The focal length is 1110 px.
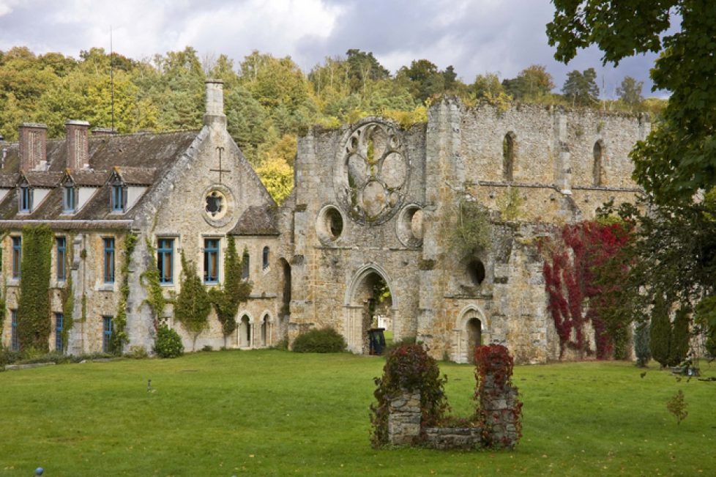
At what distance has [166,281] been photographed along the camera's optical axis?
42156mm

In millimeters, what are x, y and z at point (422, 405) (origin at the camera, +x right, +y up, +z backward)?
(1299, -3386, -22500)

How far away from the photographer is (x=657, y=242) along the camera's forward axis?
2014 cm

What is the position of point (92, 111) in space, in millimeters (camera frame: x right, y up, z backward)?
(-17286, 8250, -72250)

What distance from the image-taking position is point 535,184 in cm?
4362

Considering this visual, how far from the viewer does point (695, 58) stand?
56.9ft

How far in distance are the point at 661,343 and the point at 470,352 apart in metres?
7.08

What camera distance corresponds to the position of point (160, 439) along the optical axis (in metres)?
24.1

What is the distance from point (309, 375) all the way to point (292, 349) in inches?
376

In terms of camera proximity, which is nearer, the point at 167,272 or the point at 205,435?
the point at 205,435

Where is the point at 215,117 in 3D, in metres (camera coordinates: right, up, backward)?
(-5.68, 4.82, -44.25)

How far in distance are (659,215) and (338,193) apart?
76.5 feet

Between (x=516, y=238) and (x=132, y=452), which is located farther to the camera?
(x=516, y=238)

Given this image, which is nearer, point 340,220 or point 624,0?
point 624,0

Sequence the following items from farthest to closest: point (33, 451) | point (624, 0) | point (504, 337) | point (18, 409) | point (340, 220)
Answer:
point (340, 220), point (504, 337), point (18, 409), point (33, 451), point (624, 0)

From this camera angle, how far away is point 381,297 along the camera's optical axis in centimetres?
5653

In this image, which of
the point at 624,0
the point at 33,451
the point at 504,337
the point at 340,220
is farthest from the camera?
the point at 340,220

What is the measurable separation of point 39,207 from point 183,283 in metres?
7.85

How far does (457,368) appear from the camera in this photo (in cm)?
3656

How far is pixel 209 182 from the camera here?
143 feet

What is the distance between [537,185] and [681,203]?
24.5m

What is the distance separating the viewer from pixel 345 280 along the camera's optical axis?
142 ft

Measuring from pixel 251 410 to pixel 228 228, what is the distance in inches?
698
